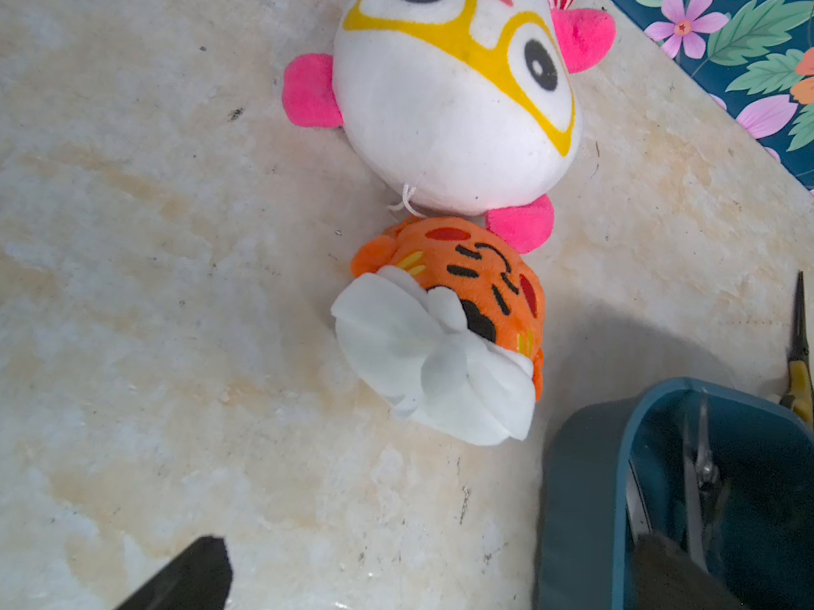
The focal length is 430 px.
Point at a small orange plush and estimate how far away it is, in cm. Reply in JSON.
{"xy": [443, 250], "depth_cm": 18.2}
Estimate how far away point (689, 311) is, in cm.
31.5
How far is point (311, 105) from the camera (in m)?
0.189
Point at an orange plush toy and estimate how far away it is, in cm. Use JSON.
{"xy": [439, 310], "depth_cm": 16.0}
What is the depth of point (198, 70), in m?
0.204
